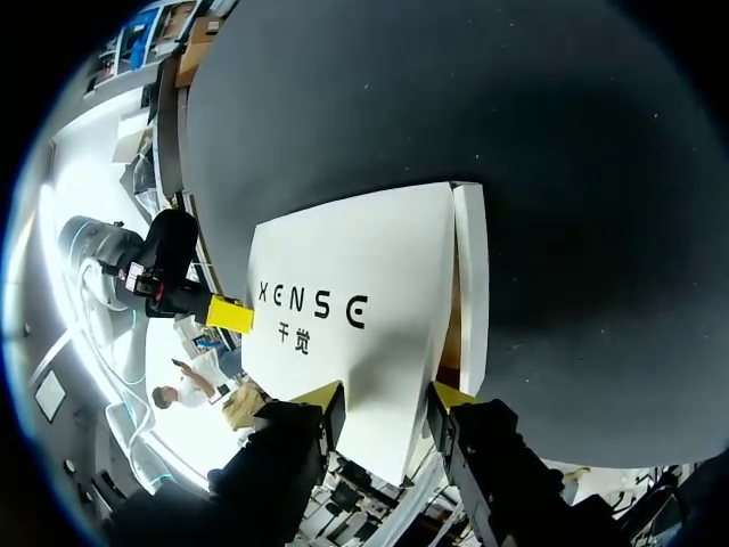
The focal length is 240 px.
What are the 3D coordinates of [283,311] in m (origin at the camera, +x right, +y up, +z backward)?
(-0.079, -0.017, -0.182)

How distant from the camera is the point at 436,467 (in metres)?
0.77

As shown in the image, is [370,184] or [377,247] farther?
[370,184]

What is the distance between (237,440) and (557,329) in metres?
3.68

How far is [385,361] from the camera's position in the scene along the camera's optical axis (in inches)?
4.61

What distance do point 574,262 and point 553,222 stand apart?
25 millimetres

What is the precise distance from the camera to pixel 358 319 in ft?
0.42

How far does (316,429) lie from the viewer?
6.9cm

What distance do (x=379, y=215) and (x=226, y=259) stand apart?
0.47 metres

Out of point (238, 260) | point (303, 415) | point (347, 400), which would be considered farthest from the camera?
point (238, 260)

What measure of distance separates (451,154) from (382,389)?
135 millimetres

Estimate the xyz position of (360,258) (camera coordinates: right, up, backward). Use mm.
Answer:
(-11, 18, -128)

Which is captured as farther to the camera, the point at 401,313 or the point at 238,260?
the point at 238,260

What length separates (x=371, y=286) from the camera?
12.3 centimetres

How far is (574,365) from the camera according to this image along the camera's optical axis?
0.383 ft

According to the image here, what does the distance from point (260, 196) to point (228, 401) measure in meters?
2.79

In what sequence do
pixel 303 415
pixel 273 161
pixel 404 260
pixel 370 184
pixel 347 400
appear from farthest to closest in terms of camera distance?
pixel 273 161
pixel 370 184
pixel 347 400
pixel 404 260
pixel 303 415

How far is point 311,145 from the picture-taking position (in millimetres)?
172

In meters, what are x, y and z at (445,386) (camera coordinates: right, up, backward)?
(0.030, -0.045, -0.103)

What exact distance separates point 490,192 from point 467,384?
10.6 centimetres

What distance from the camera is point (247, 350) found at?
24.4 centimetres

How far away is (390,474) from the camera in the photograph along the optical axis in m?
0.11

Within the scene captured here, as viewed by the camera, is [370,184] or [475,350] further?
[370,184]
